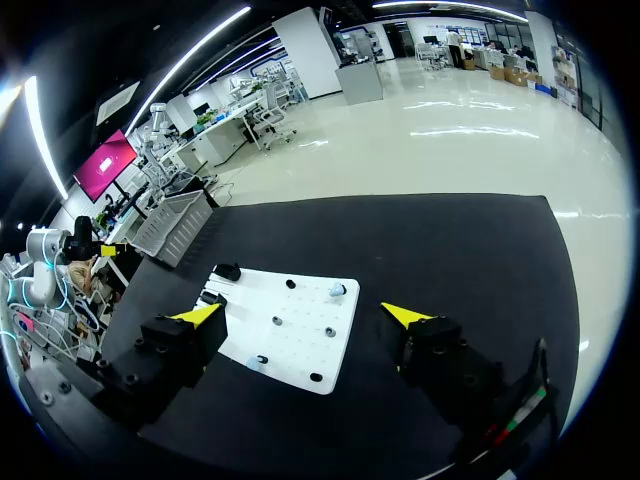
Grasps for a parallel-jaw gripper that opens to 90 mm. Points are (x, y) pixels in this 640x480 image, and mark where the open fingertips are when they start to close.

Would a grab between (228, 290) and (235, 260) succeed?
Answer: Yes

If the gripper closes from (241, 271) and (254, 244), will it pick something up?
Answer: No

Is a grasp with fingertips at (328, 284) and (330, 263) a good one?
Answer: No

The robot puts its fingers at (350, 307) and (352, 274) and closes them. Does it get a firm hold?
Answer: No

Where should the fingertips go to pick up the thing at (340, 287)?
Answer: [[338, 303], [339, 280]]

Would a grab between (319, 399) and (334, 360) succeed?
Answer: No

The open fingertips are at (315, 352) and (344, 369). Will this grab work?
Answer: No

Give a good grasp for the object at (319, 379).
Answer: [[313, 389], [321, 365]]

